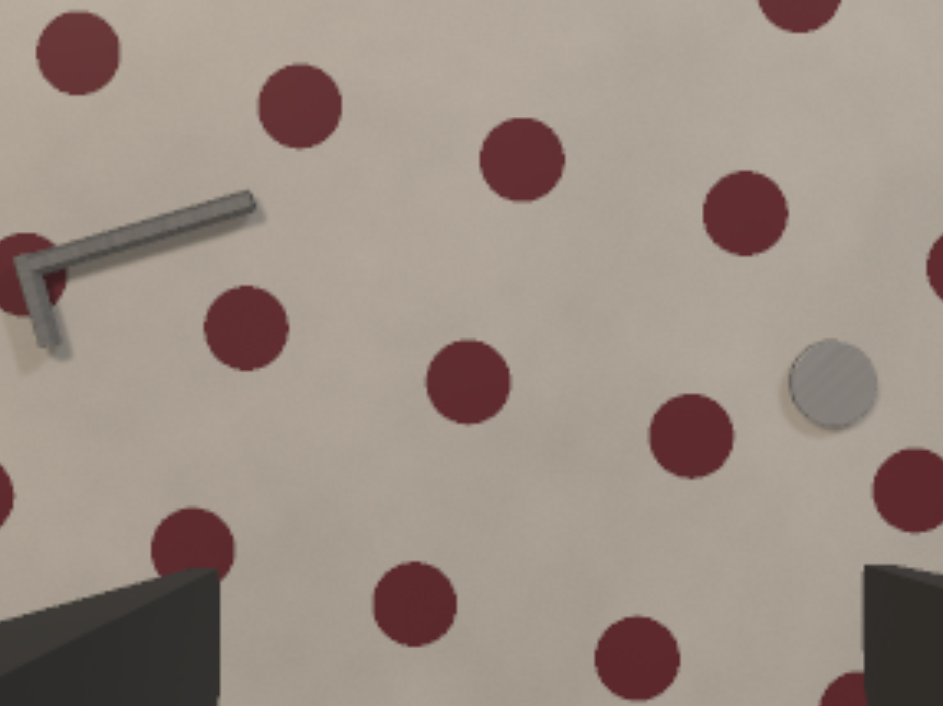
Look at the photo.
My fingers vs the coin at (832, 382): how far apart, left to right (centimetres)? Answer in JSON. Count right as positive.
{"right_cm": 7.0}
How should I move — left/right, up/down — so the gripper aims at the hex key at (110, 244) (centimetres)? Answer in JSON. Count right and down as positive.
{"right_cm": -8.6, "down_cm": -5.3}
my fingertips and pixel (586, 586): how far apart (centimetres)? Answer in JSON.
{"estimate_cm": 8.4}
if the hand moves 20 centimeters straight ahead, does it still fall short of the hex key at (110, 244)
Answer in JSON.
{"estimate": false}
